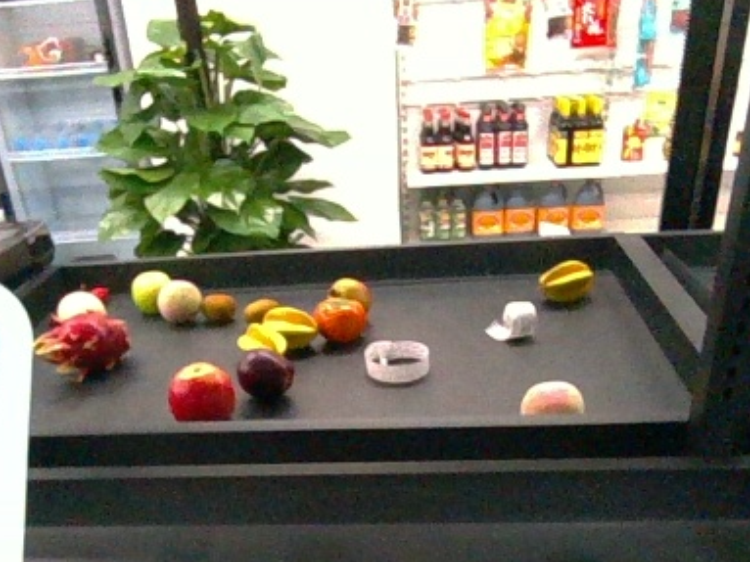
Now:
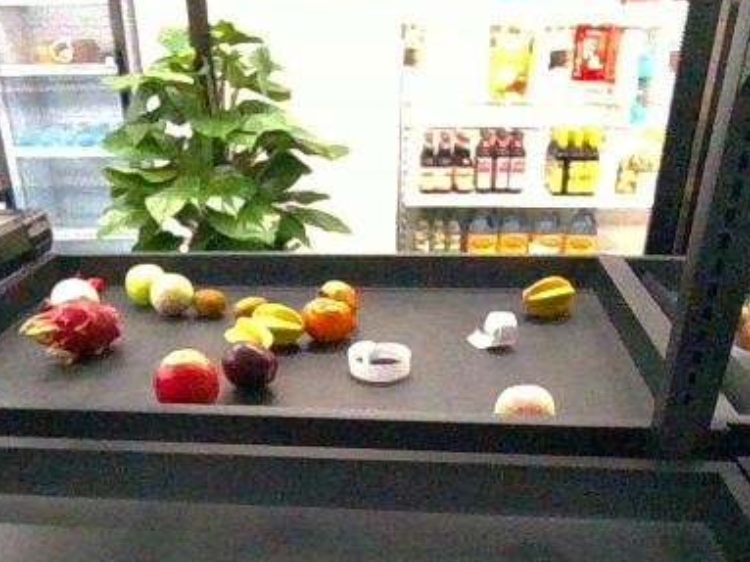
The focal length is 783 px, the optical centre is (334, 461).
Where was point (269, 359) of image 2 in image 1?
[284, 367]
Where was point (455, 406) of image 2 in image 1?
[479, 406]
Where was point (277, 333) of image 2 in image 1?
[290, 337]
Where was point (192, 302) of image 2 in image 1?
[201, 308]
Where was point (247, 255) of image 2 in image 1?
[254, 255]
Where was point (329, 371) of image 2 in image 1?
[347, 374]
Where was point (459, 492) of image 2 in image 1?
[491, 501]
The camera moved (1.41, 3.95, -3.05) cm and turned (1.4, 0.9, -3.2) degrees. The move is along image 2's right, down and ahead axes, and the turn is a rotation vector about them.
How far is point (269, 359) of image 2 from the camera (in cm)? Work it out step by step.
In image 1: (284, 367)
Lens distortion: small
Without the rotation = (284, 367) rotated by (-1.4, -0.9, 3.2) degrees = (277, 383)
Shift in y = 383 - 359 = 24 px
Pixels from centre = 383 - 461 = -78 px
Depth = (focal length * move down - pixels from centre * move ahead) / shift = (783 * 3.95 - (-78) * (-3.05)) / 24 = (3092.85 - 237.9) / 24 = 2854.95 / 24 = 119.0 cm
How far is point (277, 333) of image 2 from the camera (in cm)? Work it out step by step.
In image 1: (290, 337)
Lens distortion: small
Without the rotation = (290, 337) rotated by (-1.4, -0.9, 3.2) degrees = (284, 354)
Shift in y = 354 - 333 = 21 px
Pixels from centre = 354 - 461 = -107 px
Depth = (focal length * move down - pixels from centre * move ahead) / shift = (783 * 3.95 - (-107) * (-3.05)) / 21 = (3092.85 - 326.35) / 21 = 2766.5 / 21 = 131.7 cm
